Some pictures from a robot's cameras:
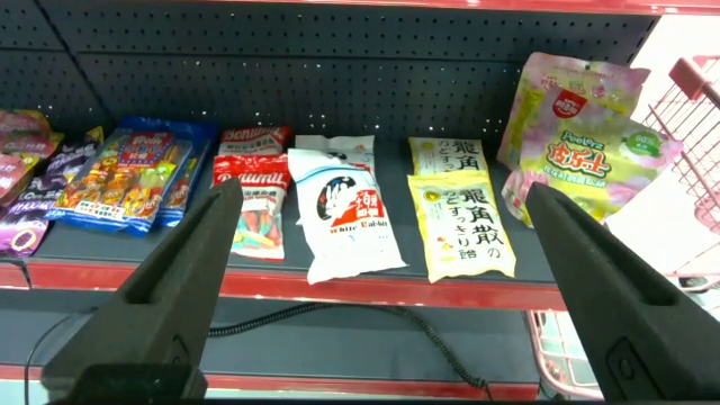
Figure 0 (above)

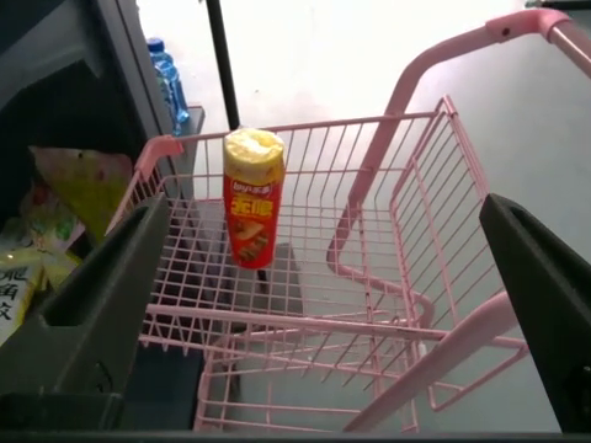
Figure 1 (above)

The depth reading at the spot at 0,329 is 56 centimetres.
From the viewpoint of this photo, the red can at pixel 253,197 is 47 centimetres away.
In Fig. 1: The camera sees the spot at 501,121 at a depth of 177 centimetres.
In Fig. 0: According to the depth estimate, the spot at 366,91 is 57 centimetres from the camera.
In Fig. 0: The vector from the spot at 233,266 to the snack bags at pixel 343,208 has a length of 16 centimetres.
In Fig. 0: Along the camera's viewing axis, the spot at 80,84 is 58 centimetres out.
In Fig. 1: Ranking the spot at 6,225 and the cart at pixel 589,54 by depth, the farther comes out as the spot at 6,225.
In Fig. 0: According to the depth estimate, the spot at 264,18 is 50 centimetres from the camera.
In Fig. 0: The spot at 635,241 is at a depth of 48 centimetres.
